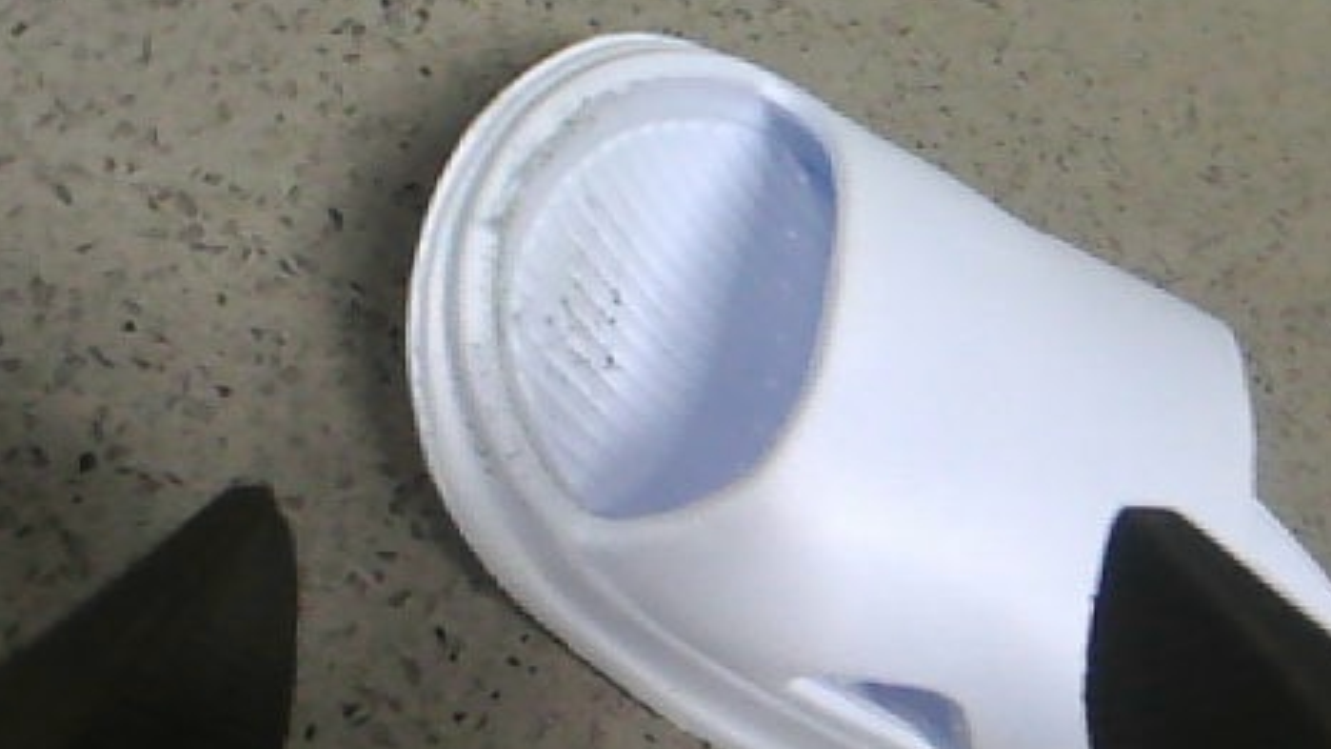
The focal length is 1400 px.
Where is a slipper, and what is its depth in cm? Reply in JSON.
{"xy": [795, 427], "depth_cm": 18.0}
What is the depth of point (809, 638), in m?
0.182
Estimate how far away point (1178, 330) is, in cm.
22.7
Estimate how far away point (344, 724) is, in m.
0.176
